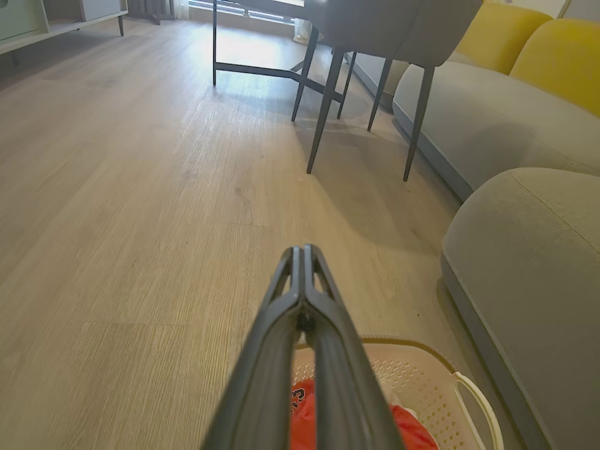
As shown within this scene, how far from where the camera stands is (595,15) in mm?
1477

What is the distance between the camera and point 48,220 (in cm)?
76.0

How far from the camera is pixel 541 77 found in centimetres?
142.6

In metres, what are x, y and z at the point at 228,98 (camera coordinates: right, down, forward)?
(-0.370, -0.656, 1.567)

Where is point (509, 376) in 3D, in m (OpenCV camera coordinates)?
(0.349, 0.253, 0.494)

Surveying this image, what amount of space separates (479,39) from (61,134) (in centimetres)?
225.2

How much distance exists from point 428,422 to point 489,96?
3.440ft

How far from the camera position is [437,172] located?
1.290 metres

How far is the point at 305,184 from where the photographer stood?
3.463 ft

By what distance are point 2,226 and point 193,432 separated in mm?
681

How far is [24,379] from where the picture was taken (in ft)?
1.607

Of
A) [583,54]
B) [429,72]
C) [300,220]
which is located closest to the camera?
[300,220]

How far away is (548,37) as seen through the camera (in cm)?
141.0

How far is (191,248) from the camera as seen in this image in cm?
76.0

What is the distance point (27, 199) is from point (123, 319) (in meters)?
0.502

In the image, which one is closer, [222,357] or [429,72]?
[222,357]

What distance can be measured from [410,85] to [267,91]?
785mm

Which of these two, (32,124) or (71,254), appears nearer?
(71,254)

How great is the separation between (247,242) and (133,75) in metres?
1.402

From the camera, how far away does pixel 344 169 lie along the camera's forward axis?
1184mm

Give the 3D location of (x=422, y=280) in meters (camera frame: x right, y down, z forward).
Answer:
(0.315, 0.144, 0.782)

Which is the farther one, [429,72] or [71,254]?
[429,72]

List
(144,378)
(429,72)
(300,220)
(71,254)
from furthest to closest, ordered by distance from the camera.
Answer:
(429,72)
(300,220)
(71,254)
(144,378)
